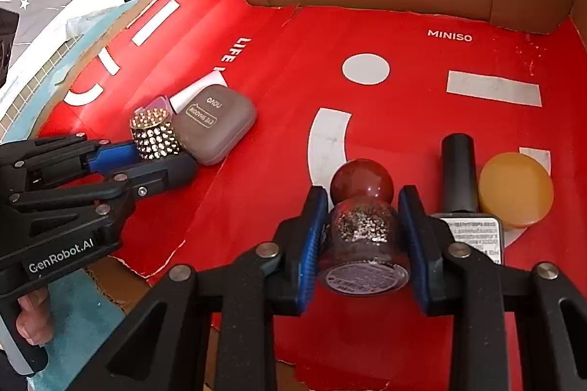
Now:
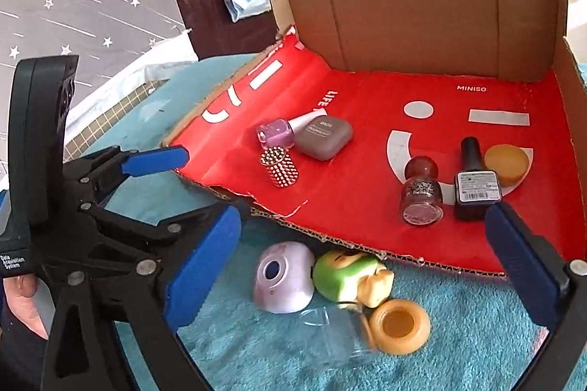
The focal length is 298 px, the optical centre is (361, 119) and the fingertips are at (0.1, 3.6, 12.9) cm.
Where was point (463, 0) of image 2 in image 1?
out of view
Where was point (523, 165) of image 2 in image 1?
[541, 198]
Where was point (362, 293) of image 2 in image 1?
out of view
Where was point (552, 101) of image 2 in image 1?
[576, 70]
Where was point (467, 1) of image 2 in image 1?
out of view
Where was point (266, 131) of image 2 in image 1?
[140, 117]
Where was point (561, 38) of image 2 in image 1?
out of view
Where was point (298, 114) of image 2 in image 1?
[190, 81]
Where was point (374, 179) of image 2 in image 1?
[283, 201]
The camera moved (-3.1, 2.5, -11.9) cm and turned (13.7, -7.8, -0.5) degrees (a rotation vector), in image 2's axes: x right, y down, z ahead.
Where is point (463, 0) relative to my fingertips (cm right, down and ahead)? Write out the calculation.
Same point in image 1: out of view, so can't triangulate
Estimated depth ≈ 30.2 cm
Right of the camera ≈ 11.5 cm
Down from the camera ≈ -13.4 cm
From the fingertips = (right, down, depth) − fingertips = (11.5, -13.4, 30.2) − (0.1, 3.6, 12.9) = (11.4, -17.0, 17.3) cm
Between the fingers? no
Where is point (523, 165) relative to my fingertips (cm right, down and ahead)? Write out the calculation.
Same point in image 1: (541, 198)
Lens distortion: significant, but it mostly cancels in the depth
Without the rotation = (541, 198) rotated by (-13.7, 7.8, 0.5) degrees = (625, 297)
Shift in y = 297 − 165 = 132 px
Pixels from centre = 297 − 119 = 178 px
Depth = (focal length × move down − pixels from centre × move ahead) / shift = (298 × 2.5 − 178 × (-11.9)) / 132 = (745 − (-2118.2)) / 132 = 2863.2 / 132 = 21.7 cm
Right of the camera ≈ 13.3 cm
Down from the camera ≈ 3.7 cm
From the fingertips = (right, down, depth) − fingertips = (13.3, 3.7, 21.7) − (0.1, 3.6, 12.9) = (13.2, 0.1, 8.8) cm
Between the fingers? no
